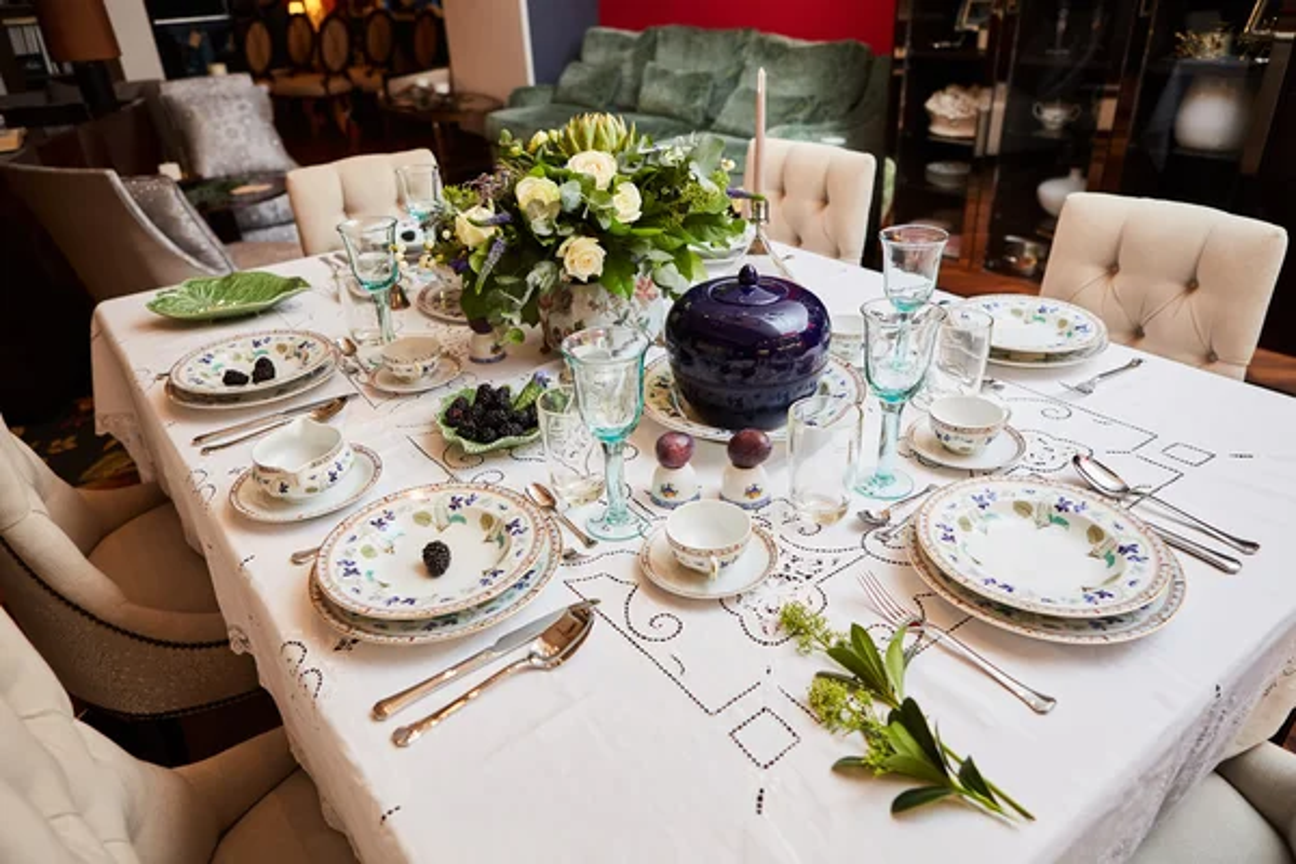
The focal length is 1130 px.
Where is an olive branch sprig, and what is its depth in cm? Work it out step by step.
Location: (899, 722)
Opposite edges: (785, 608), (1029, 819)
Size in the image = √((1029 - 785)² + (819 - 608)²) = 323 px
Physical size ≈ 25.9 cm
Depth = focal length · physical size / size in the image = 1130 · 25.9 / 323 = 90.6 cm
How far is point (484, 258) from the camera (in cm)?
137.0
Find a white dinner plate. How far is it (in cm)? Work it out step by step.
Location: (1059, 625)
Opposite edges: (927, 586), (1173, 616)
Size in the image = √((1173 - 927)² + (616 - 586)²) = 248 px
Physical size ≈ 21.4 cm
Depth = focal length · physical size / size in the image = 1130 · 21.4 / 248 = 97.5 cm
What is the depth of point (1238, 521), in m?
1.121
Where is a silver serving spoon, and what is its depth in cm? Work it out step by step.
Location: (534, 659)
Opposite edges: (396, 744), (595, 618)
Size in the image = √((595 - 396)² + (744 - 618)²) = 236 px
Physical size ≈ 21.0 cm
Depth = focal length · physical size / size in the image = 1130 · 21.0 / 236 = 100.6 cm
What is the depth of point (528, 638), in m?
1.010
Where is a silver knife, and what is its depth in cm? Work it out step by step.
Location: (474, 662)
Opposite edges: (374, 716), (597, 601)
Size in the image = √((597 - 374)² + (716 - 601)²) = 251 px
Physical size ≈ 22.2 cm
Depth = focal length · physical size / size in the image = 1130 · 22.2 / 251 = 99.9 cm
